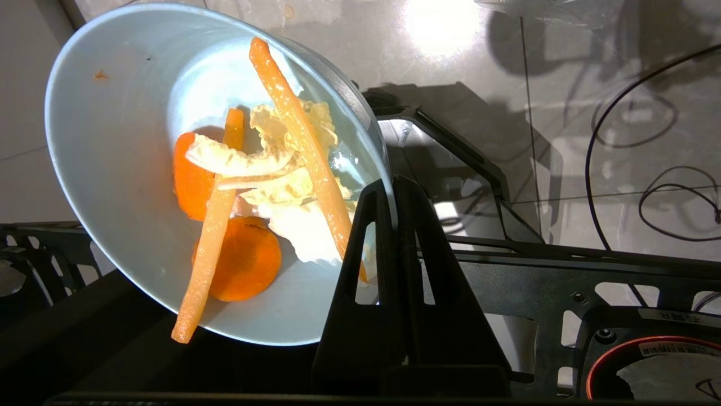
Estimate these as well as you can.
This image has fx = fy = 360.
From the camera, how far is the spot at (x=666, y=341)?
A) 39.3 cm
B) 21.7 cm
B
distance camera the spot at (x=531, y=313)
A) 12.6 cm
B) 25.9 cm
B
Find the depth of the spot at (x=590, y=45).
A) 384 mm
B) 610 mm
B
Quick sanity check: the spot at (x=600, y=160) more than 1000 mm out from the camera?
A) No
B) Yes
A
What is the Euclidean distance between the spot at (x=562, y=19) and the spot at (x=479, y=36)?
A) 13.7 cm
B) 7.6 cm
A
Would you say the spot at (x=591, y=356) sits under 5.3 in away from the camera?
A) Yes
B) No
B
